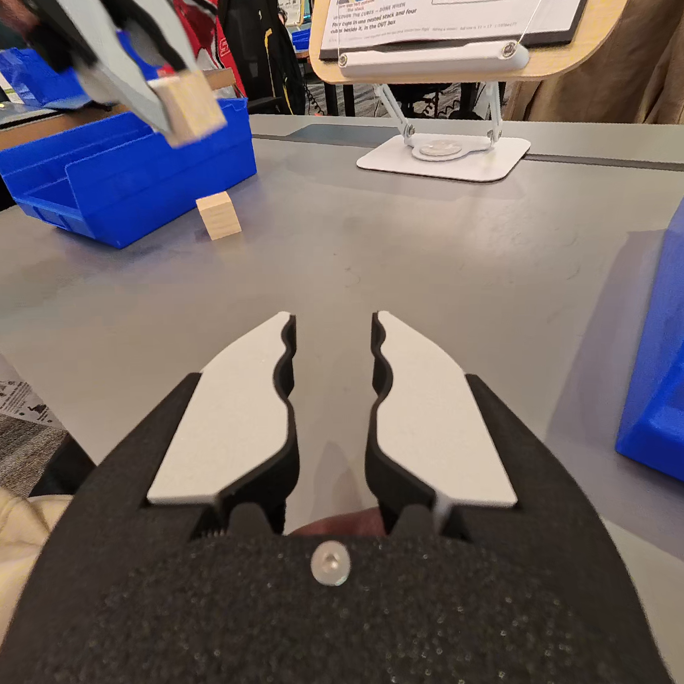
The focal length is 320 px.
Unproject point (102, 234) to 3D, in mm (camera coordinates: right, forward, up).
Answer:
(-287, 378, 129)

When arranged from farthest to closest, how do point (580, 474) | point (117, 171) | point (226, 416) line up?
point (117, 171) > point (580, 474) > point (226, 416)

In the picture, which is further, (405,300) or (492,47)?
(492,47)

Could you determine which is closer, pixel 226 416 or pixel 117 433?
pixel 226 416

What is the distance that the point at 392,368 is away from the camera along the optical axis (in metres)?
0.10

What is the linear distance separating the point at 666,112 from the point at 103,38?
5.735ft

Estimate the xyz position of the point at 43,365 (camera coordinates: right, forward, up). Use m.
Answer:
(-0.255, 0.270, -0.020)

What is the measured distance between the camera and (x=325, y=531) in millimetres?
161

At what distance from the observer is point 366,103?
3.65 m

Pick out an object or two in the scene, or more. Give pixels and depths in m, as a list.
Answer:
- worktop [367,254]: 0.334 m
- stand [437,60]: 0.338 m

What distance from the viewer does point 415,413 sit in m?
0.08

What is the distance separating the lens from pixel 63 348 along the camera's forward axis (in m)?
0.28

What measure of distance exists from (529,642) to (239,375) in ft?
0.26

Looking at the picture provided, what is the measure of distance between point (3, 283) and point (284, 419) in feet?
1.65

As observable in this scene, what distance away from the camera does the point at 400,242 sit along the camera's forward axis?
0.34 meters

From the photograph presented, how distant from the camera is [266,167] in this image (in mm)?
560

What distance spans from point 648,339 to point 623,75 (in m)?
1.66

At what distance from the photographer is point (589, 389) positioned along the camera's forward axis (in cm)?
20.1
